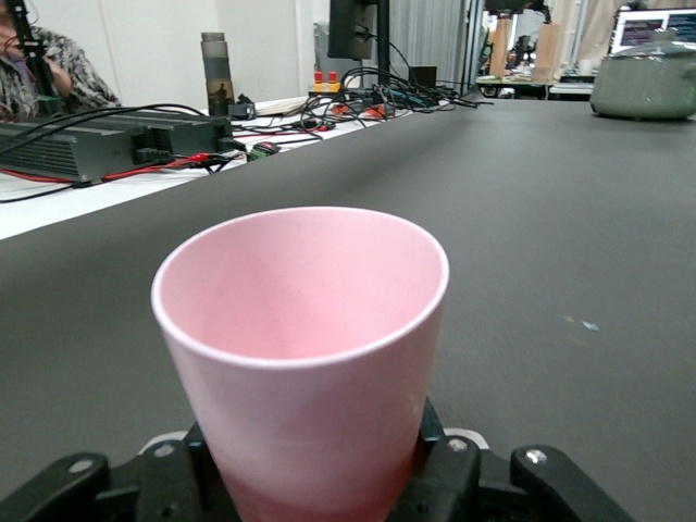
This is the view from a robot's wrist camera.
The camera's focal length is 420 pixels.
**Is it point (x=555, y=69) or point (x=280, y=301) that's closer to the camera?**
Point (x=280, y=301).

**Estimate, in the real 3D scene, the distance from point (x=555, y=69) to point (x=280, y=301).**
127.9 inches.

**What's the as-the-crow-flies distance from point (x=359, y=49) to point (x=491, y=278)?**
47.8 inches.

**Please report the distance between the lens and point (x=491, y=278).**
10.7 inches.

**How far away does point (x=359, y=49) sit from the point where this was shot?**
50.6 inches.

